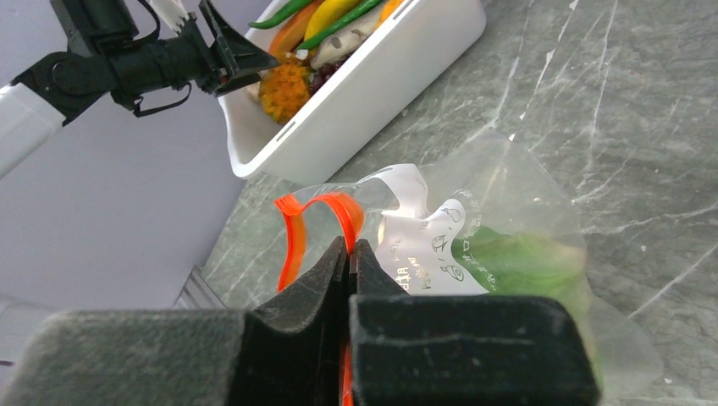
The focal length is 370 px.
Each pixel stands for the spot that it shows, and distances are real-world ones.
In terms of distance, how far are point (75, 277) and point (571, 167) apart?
0.791 metres

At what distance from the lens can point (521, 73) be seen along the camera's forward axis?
1.514 ft

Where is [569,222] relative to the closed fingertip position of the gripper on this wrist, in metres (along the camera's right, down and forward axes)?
(0.211, 0.002, 0.219)

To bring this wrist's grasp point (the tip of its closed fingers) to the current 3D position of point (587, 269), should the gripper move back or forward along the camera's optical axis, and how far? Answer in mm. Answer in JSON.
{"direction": "forward", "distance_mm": 198}

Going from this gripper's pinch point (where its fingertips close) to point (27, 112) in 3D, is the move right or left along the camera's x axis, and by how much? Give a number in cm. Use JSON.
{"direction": "left", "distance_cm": 33.2}

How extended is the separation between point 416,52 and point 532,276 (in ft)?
1.018

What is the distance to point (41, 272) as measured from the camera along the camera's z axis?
0.603 m

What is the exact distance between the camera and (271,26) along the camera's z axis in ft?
2.084

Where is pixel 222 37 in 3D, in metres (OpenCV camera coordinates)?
(-0.188, -0.215, 0.479)

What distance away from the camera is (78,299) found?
0.652 meters

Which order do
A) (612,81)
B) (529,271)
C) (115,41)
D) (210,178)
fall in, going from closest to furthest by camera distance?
(529,271), (612,81), (115,41), (210,178)

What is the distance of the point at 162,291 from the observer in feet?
2.478

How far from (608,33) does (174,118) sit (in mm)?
679

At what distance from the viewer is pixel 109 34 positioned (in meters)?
0.413

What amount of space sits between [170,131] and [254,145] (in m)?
0.205

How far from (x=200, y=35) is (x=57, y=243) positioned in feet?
1.429

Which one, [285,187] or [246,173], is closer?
[246,173]

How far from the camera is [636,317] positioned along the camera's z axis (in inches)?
12.37

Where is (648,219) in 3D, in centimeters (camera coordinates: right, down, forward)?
(25.9, 1.7, 33.3)

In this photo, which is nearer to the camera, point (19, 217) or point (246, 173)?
point (246, 173)

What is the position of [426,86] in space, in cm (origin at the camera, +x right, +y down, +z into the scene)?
(9.0, -16.9, 54.1)

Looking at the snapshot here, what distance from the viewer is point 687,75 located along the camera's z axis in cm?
35.1

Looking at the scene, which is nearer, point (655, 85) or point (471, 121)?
point (655, 85)

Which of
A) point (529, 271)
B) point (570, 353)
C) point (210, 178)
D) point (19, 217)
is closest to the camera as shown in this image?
point (570, 353)

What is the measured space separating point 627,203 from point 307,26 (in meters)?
0.552

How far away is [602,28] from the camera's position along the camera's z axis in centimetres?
41.8

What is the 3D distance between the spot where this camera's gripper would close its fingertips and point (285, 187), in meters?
0.554
